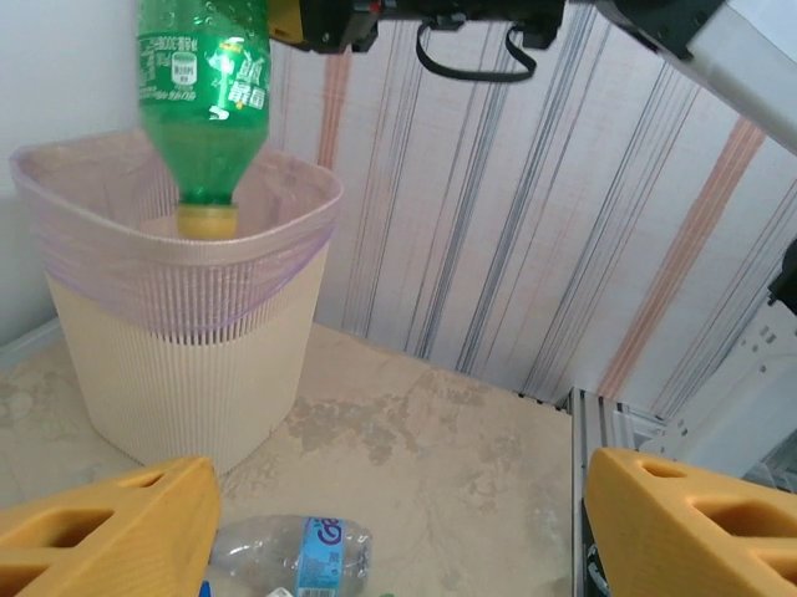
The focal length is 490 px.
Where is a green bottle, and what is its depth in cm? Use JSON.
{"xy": [203, 49], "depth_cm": 22.8}
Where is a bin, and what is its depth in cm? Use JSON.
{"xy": [187, 332], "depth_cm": 39.1}
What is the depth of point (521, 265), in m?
0.72
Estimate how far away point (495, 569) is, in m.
0.50
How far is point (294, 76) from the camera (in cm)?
70.0
